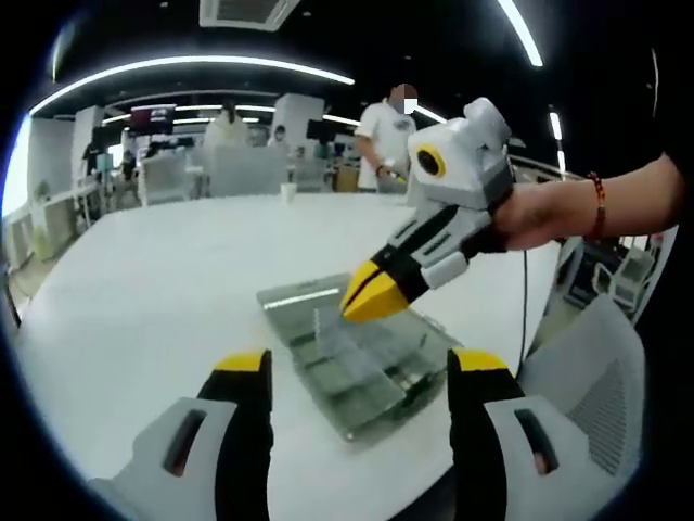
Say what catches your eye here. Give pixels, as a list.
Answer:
- fixture [358, 364]

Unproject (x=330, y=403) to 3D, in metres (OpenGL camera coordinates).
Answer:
(-0.027, -0.153, -0.199)

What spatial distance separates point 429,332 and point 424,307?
0.381ft

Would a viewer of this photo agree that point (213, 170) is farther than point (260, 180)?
No

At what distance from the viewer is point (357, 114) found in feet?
16.167

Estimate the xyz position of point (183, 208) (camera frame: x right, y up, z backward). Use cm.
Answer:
(-70.5, 17.9, -73.4)

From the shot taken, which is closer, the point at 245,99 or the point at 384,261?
the point at 384,261

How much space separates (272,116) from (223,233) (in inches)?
219.80

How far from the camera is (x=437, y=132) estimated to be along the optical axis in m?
0.141

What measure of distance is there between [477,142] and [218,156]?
125.5 centimetres

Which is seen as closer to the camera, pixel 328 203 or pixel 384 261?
pixel 384 261

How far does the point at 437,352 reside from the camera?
25.9 centimetres

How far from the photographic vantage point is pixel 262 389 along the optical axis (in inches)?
2.80

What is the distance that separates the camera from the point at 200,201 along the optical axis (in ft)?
2.812

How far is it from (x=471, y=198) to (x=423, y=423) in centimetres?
21.9

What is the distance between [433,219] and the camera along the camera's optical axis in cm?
18.7

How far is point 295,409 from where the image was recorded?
0.609 feet

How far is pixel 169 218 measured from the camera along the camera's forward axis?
612mm
